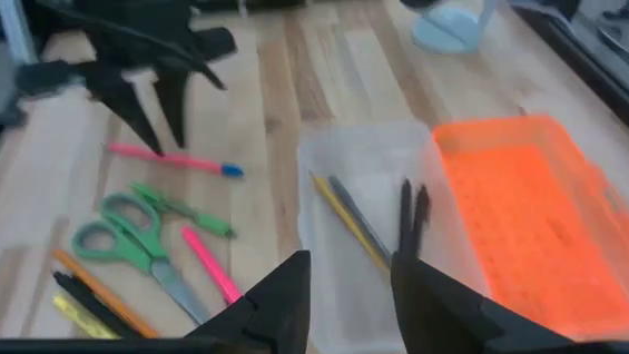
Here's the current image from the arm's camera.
Sideways distance, fingertips to the yellow pencil at (321, 184), in centimeters? Leave out the unit. Use signs: + is left.
0.8
How deep is the pink pen at (229, 289) relative to the fingertips, in the gripper's pointing direction, in centimeters? Leave out the unit.
16.4
Please give the horizontal and the vertical move that line up the jaws with the yellow pen at (74, 312). Answer in centimeters. Leave out the unit. Use signs: + is left and up.
[21.6, -13.5]
how much left or right till im lined up with the orange pencil at (64, 257)
Answer in centimeters. Leave out the unit. Positive means left.
24.8
The pink pen at (229, 289) - up or down from the tool axis in the wrist image?
down
